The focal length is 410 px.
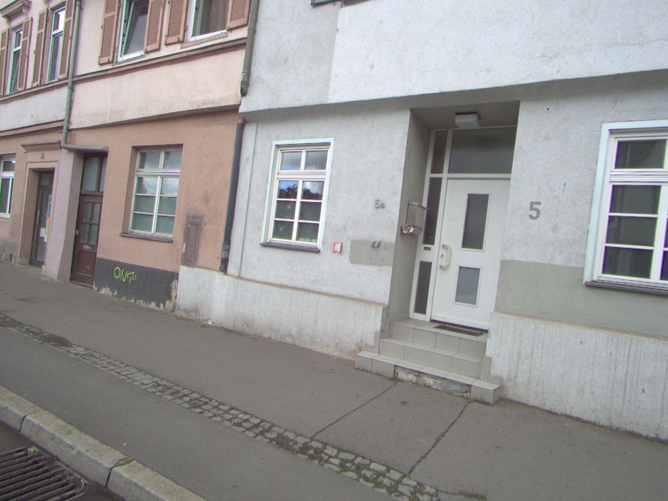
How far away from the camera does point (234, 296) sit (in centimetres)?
689

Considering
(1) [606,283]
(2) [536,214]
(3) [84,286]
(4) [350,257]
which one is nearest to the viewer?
(1) [606,283]

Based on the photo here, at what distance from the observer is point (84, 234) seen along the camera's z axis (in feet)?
32.2

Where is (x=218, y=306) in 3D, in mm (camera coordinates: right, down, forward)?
(-2004, 937, 7066)

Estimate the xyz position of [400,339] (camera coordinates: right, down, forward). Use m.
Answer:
(0.90, 1.17, 5.62)

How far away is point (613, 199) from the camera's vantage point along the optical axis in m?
4.54

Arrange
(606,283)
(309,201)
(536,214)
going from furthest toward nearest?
1. (309,201)
2. (536,214)
3. (606,283)

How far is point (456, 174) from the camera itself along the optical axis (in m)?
6.19

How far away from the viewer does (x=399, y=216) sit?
5.68m

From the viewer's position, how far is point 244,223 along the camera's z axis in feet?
23.2

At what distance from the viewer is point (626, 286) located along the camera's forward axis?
172 inches

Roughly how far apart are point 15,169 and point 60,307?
21.9ft

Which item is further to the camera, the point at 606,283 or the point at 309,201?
the point at 309,201

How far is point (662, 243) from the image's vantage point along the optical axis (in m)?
4.31

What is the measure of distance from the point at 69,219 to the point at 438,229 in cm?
862

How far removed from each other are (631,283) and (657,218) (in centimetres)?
68

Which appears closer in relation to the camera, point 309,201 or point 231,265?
point 309,201

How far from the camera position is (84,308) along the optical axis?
23.8ft

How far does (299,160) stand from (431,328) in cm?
336

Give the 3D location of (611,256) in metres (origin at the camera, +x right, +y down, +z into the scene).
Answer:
(2.96, 0.06, 4.48)

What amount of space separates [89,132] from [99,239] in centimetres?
245

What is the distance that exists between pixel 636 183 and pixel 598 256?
824 mm

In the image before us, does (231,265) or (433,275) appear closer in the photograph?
(433,275)
